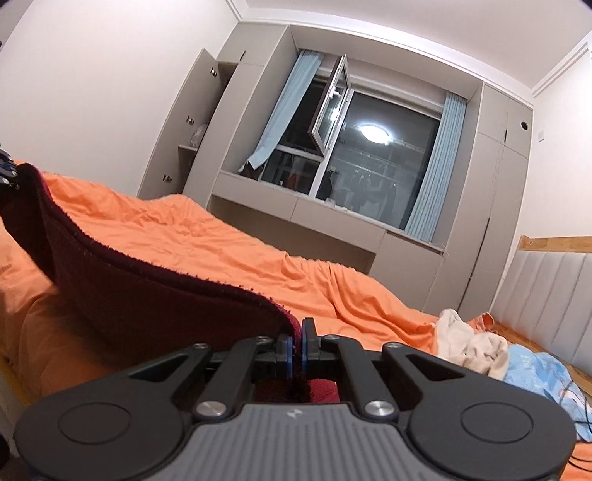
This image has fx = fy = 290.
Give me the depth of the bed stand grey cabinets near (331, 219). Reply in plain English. The camera is separated from the bed stand grey cabinets near (331, 219) by 208.3 centimetres.
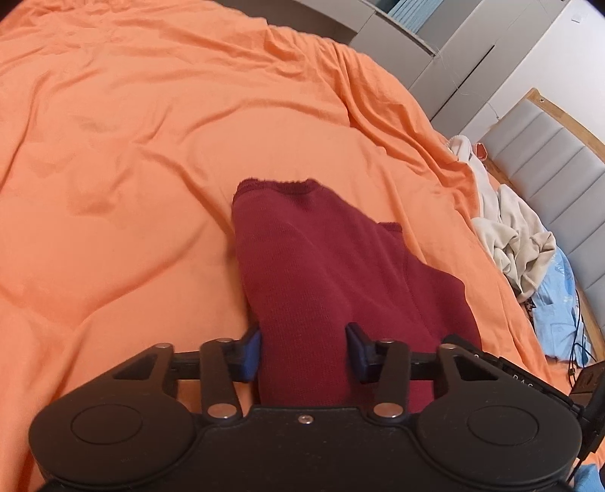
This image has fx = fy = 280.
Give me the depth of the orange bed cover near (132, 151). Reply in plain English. The camera is separated from the orange bed cover near (132, 151) by 22.1 centimetres.
